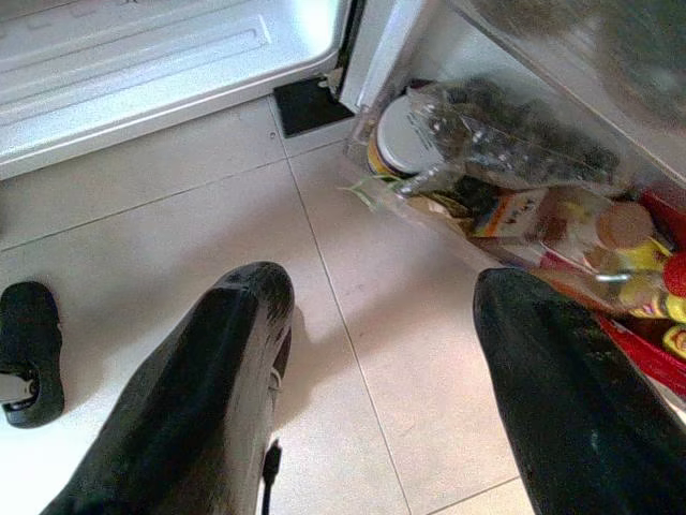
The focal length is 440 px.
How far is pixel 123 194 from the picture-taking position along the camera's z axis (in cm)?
63.6

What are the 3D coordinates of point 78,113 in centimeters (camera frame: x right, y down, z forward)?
(-32.5, -17.1, 53.1)

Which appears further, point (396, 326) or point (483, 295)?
point (396, 326)

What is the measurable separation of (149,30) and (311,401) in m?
0.544

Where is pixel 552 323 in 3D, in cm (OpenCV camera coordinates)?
(3.4, 1.1, 7.0)

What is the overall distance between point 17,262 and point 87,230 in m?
0.104

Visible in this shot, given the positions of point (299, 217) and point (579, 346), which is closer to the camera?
point (579, 346)

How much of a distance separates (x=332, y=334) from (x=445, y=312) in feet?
0.572

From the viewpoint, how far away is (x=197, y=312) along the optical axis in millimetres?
72

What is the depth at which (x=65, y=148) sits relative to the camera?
1.874 feet

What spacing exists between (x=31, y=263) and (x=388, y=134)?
0.542 metres

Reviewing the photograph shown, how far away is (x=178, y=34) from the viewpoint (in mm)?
542

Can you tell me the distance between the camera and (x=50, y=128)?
529 millimetres

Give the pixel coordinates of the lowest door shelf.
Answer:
(504, 161)

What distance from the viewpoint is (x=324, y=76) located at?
2.023ft

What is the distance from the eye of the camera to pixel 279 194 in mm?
656

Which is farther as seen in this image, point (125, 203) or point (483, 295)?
point (125, 203)

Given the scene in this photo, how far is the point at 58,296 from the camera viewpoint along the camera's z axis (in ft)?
2.038
